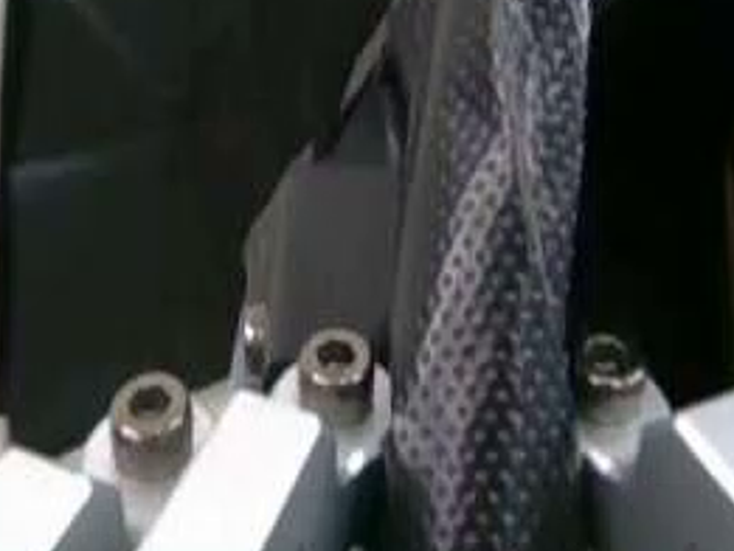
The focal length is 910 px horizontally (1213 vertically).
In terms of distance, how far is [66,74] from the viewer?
37.3cm

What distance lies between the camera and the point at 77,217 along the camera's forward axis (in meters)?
0.398

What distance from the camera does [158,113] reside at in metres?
0.393

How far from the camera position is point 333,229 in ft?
0.373

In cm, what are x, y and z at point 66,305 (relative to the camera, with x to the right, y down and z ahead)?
(-13.7, 1.0, 41.2)

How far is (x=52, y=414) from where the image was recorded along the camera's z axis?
0.429 meters

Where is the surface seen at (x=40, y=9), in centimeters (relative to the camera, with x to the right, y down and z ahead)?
(-13.3, -8.1, 35.9)

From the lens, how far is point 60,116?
0.379 metres

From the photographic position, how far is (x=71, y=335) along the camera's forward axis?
419mm

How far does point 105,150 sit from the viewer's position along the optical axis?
0.392 m

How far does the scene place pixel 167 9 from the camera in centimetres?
37.7
